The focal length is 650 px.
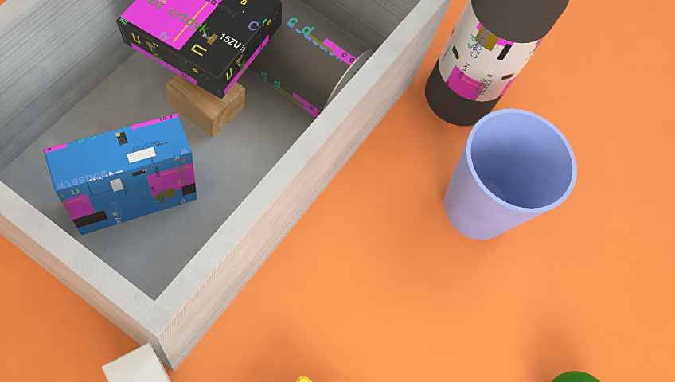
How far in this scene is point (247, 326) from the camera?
0.45 metres

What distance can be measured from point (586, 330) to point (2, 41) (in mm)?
441

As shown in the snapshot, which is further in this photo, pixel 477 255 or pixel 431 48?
pixel 431 48

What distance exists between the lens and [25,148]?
47.0 cm

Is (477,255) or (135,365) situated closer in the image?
(135,365)

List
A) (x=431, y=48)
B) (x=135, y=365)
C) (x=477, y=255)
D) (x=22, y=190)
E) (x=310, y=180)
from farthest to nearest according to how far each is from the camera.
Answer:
1. (x=431, y=48)
2. (x=477, y=255)
3. (x=22, y=190)
4. (x=310, y=180)
5. (x=135, y=365)

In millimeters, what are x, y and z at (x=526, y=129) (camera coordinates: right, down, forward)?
(134, -44, 461)

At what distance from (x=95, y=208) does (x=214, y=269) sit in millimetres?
129

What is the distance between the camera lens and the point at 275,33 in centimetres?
47.0

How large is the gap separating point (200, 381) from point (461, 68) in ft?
0.95

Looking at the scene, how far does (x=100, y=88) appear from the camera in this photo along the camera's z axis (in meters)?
0.50

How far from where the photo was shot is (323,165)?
42.8 cm

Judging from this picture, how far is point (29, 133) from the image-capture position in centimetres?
46.2

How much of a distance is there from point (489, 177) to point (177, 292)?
0.925 feet

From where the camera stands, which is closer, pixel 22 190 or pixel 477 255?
pixel 22 190

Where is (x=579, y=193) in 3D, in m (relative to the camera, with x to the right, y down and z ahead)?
(0.199, 0.002, 0.533)

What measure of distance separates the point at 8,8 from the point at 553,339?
0.43 metres

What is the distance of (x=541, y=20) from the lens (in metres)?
0.42

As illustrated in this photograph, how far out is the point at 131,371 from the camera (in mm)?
345

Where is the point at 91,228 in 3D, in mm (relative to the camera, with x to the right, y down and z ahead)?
(-170, 26, 449)

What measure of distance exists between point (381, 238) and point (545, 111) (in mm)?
193

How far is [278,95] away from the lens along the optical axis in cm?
52.2

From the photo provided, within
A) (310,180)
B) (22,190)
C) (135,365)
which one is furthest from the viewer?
(22,190)
